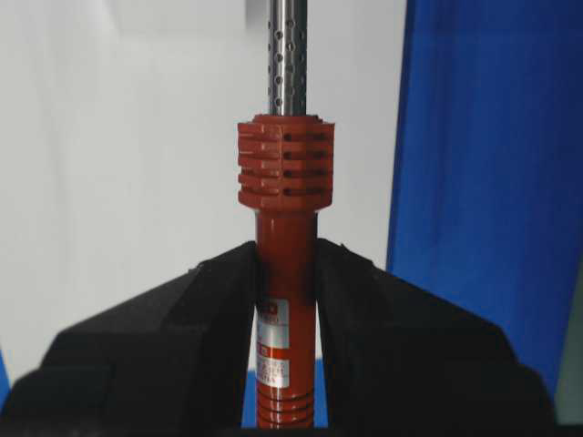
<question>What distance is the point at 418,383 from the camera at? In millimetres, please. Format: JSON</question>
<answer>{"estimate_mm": 77}</answer>
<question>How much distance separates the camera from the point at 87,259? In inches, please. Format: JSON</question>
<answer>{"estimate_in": 12.8}</answer>
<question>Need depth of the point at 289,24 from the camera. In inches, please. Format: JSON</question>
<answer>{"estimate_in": 5.6}</answer>
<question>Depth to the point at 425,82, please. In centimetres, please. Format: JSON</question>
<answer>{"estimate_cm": 32.3}</answer>
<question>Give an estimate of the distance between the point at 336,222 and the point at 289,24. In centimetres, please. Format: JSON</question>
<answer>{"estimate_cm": 21.4}</answer>
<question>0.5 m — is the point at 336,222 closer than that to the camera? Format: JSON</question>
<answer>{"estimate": true}</answer>
